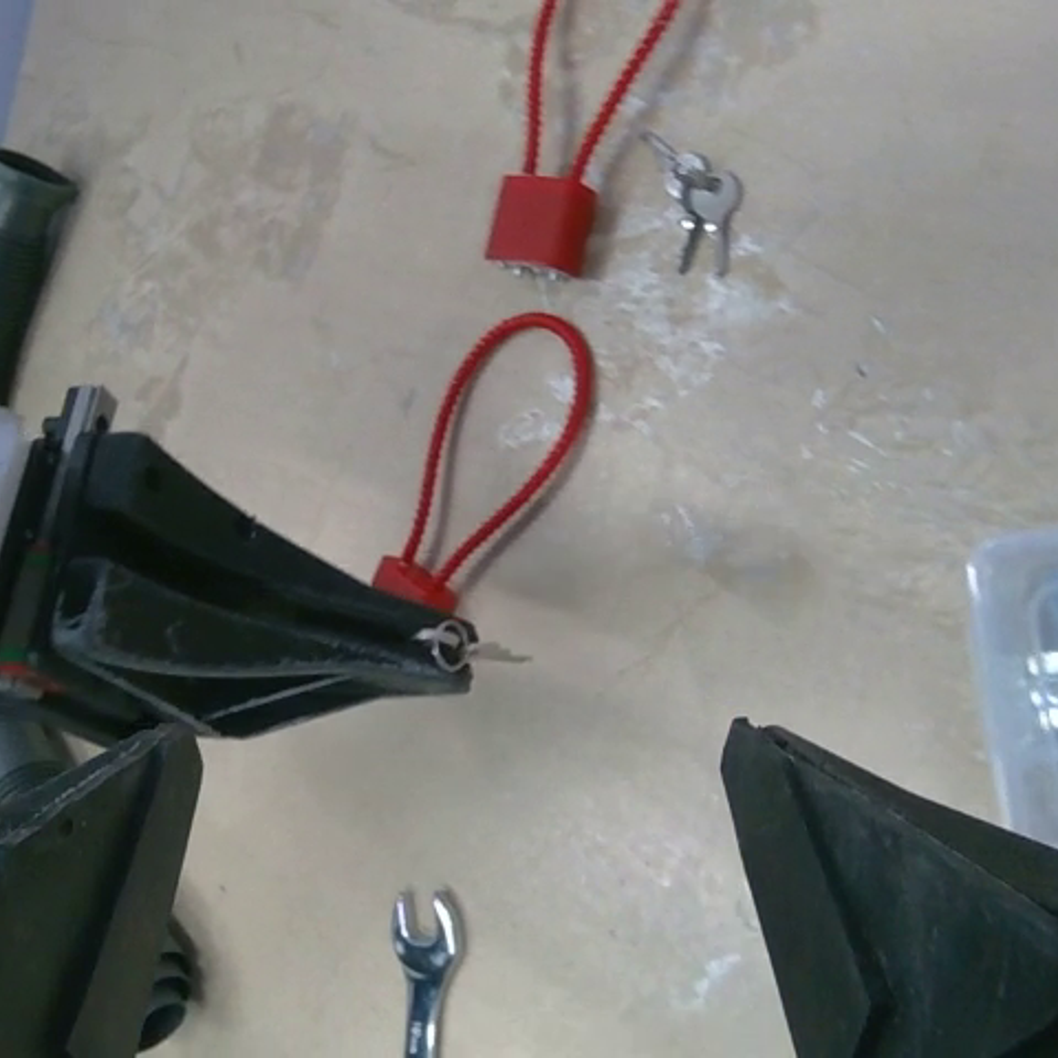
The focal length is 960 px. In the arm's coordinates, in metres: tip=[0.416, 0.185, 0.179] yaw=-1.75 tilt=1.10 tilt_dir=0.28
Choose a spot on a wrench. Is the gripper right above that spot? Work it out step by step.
Wrench: pixel (428, 953)
Where the gripper would land: (843, 684)
Offset right in the picture ≈ -0.158 m
Offset up in the picture ≈ -0.103 m
Picture right, in the arm's axes = (cos(yaw), sin(yaw)) = (cos(-1.75), sin(-1.75)) = (-0.178, -0.984)
Picture up, in the arm's axes = (-sin(yaw), cos(yaw)) = (0.984, -0.178)
Move = offset right × picture right + offset up × picture up = -0.158 × (-0.178, -0.984) + (-0.103) × (0.984, -0.178) = (-0.073, 0.174) m
New position = tip + move = (0.416, 0.185) + (-0.073, 0.174) = (0.343, 0.359) m
Length of the move = √((-0.073)² + 0.174²) = 0.189 m
Lined up (within 0.02 m)? 0.189 ≥ 0.02, so no
